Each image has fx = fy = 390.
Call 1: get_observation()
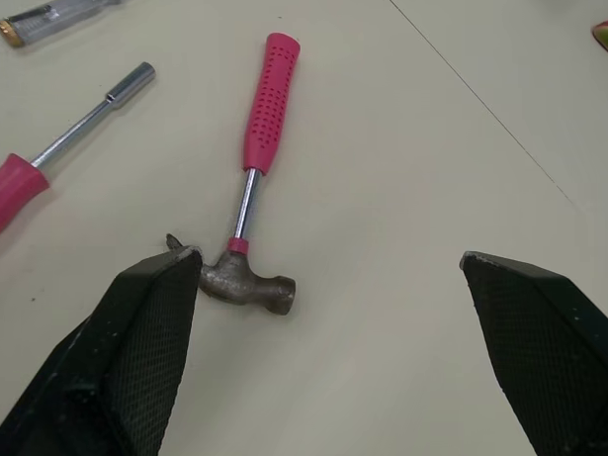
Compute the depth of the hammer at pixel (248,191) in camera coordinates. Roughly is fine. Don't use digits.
twenty-one centimetres
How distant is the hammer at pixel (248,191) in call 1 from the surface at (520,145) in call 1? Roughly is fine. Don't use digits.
twenty-five centimetres
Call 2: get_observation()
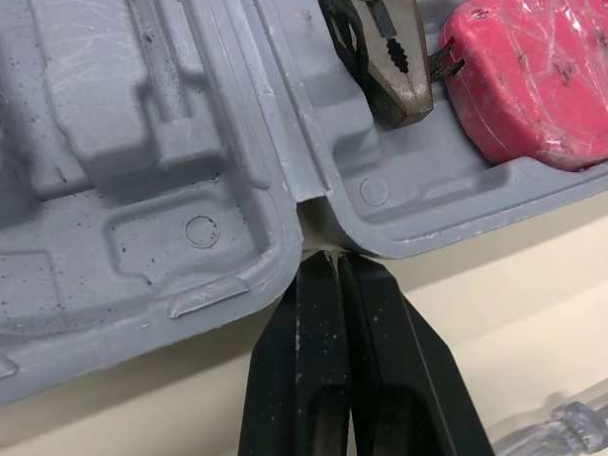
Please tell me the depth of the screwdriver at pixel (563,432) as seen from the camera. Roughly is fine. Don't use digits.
eleven centimetres
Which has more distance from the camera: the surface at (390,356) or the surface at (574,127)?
the surface at (574,127)
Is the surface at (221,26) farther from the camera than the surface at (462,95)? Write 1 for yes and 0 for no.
0
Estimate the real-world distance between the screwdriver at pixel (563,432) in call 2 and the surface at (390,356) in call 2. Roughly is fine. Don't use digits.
nine centimetres
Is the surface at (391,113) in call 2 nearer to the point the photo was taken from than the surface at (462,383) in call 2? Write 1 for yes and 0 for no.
0
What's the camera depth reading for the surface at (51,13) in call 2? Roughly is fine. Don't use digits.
eight centimetres
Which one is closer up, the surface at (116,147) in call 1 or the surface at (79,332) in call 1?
the surface at (79,332) in call 1
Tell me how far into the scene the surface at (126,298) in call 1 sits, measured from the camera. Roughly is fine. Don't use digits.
seven centimetres
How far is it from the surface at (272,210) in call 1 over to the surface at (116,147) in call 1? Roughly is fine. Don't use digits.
nine centimetres
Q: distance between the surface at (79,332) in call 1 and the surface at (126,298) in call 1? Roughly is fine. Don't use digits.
one centimetre
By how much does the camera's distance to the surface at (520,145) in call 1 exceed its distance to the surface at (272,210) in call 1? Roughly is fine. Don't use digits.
ten centimetres
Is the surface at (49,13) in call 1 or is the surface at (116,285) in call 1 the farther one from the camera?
the surface at (49,13) in call 1
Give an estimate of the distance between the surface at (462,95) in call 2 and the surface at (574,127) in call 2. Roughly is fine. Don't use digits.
three centimetres
